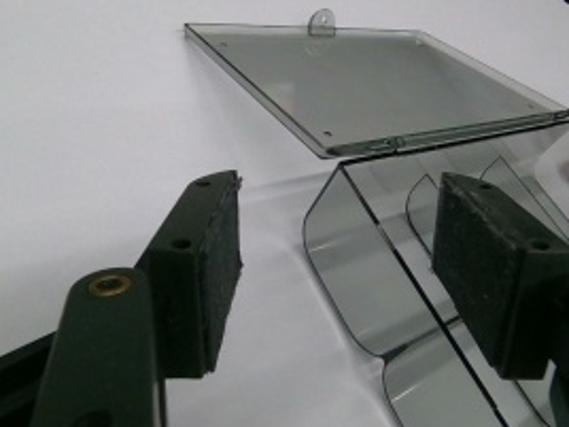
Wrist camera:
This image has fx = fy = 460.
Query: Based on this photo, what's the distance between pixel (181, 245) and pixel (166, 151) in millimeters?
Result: It comes to 120 mm.
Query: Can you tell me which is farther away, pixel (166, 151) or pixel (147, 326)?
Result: Pixel (166, 151) is farther.
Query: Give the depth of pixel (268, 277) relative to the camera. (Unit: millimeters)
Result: Estimated at 174 mm.
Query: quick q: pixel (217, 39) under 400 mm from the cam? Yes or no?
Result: yes
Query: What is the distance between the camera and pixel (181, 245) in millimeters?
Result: It's 79 mm away.
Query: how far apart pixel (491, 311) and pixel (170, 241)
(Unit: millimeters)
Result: It's about 59 mm.
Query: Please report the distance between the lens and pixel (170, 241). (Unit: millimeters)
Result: About 78 mm.
